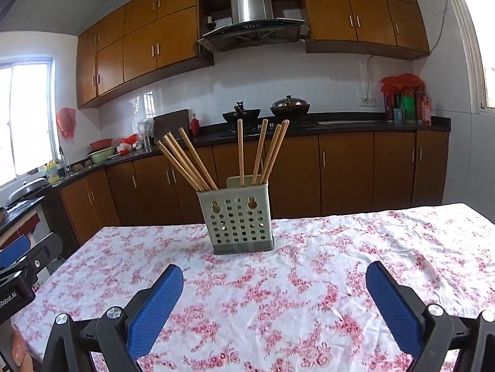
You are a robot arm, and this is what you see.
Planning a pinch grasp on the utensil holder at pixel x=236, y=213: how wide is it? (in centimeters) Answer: 12.6 centimeters
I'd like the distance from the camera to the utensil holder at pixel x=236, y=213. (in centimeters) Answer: 40.0 centimeters
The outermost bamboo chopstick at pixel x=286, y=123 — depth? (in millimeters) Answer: 312 millimeters
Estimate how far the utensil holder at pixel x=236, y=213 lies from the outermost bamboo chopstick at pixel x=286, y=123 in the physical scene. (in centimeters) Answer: 18.4 centimeters
